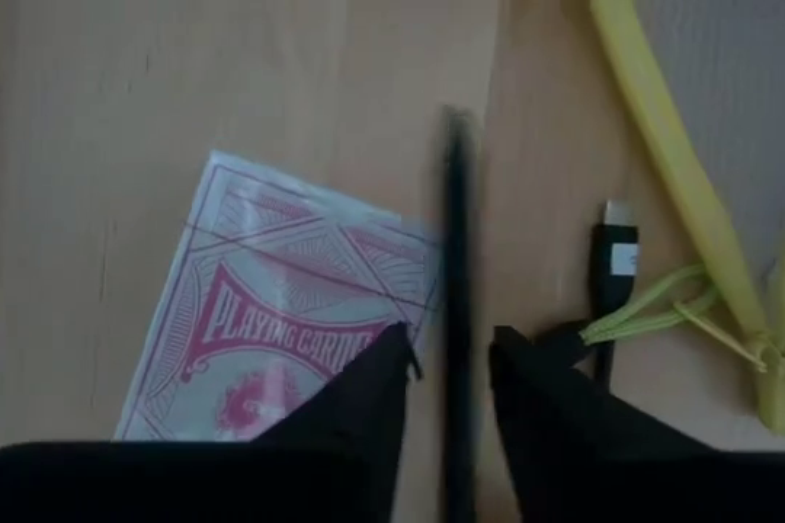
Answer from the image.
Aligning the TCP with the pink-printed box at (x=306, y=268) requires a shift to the left.
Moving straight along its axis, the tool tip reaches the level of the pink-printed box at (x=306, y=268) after 3 cm.
